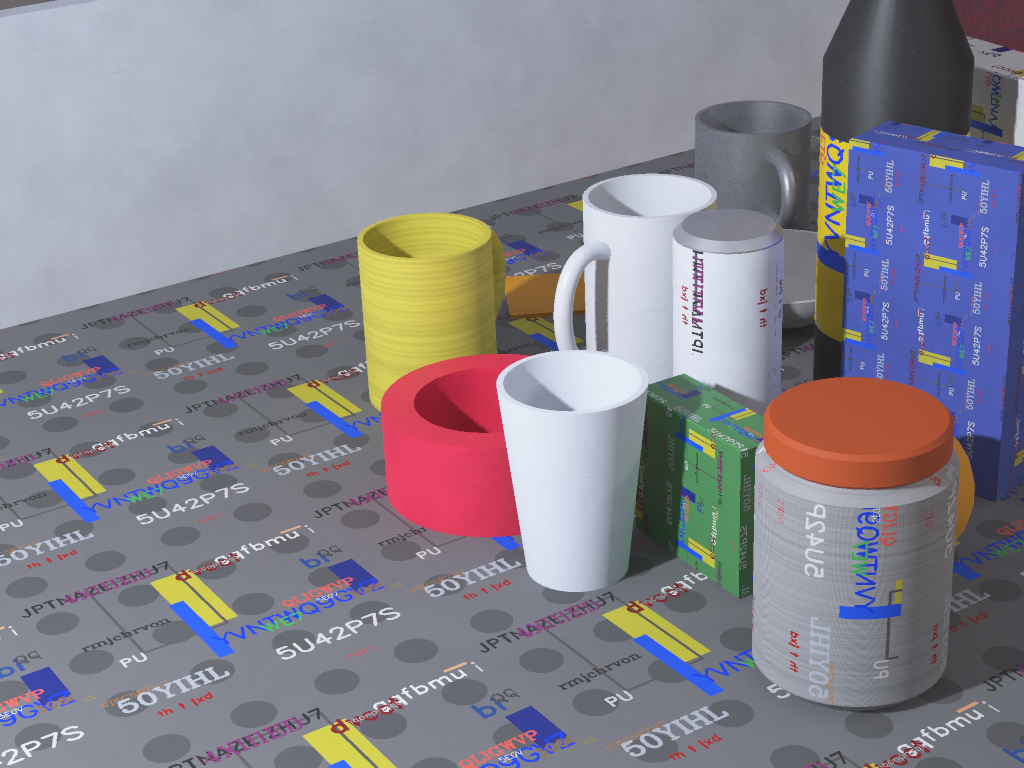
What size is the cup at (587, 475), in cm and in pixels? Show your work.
Actual size ≈ 11.0 cm
Endpoints: (567, 350), (606, 586)
Size in pixels = √((606 − 567)² + (586 − 350)²) = 239 px
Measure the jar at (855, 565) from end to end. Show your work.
Actual size ≈ 13.5 cm
Endpoints: (852, 710), (859, 377)
Size in pixels = √((859 − 852)² + (710 − 377)²) = 333 px
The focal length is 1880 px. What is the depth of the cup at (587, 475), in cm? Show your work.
Depth = focal length × actual size ÷ size in pixels = 1880 × 11.0 ÷ 239 = 86.5 cm
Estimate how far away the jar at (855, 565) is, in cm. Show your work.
Depth = focal length × actual size ÷ size in pixels = 1880 × 13.5 ÷ 333 = 76.2 cm
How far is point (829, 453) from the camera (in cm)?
71.8
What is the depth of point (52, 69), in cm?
123.5
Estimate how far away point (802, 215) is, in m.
1.248
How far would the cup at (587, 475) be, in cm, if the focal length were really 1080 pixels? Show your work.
Depth = focal length × actual size ÷ size in pixels = 1080 × 11.0 ÷ 239 = 49.7 cm
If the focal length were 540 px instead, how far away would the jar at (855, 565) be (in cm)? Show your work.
Depth = focal length × actual size ÷ size in pixels = 540 × 13.5 ÷ 333 = 21.9 cm
